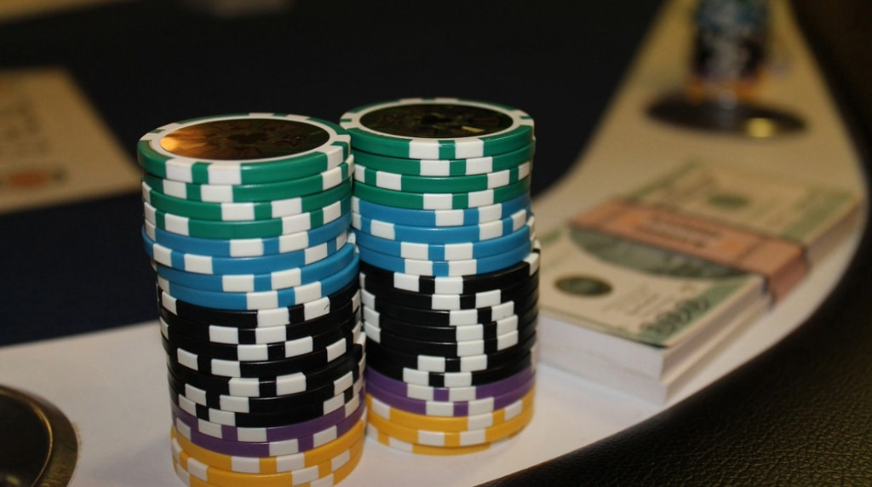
(1) How far is the purple poker chip near <274, 445> from me, looking through this camera?
[a] 0.147 m
[b] 0.293 m
Solution: [b] 0.293 m
(2) Let me check the distance from the spot at <449, 321> to the top green chip near <243, 148>.
[a] 0.057 m
[b] 0.028 m
[c] 0.116 m
Solution: [a] 0.057 m
(3) The purple poker chip near <274, 445> to the spot at <638, 205>, how far?
[a] 0.382 m
[b] 0.178 m
Solution: [b] 0.178 m
(4) Give me the range from the camera to the poker chip stack near <444, 271>.
[a] 0.187 m
[b] 0.795 m
[c] 0.303 m
[d] 0.491 m
Solution: [c] 0.303 m
(5) Quick sanity check: the yellow poker chip near <269, 461> more than 0.13 m out from the camera?
[a] No
[b] Yes
Solution: [b] Yes
(6) how far away is the top green chip near <243, 148> from the camera in this shot
[a] 0.286 m
[b] 0.167 m
Solution: [a] 0.286 m
(7) Going by depth from the camera, is the blue poker chip near <247, 244> the nearer one relative to the spot at <823, 236>?
[a] No
[b] Yes
Solution: [b] Yes
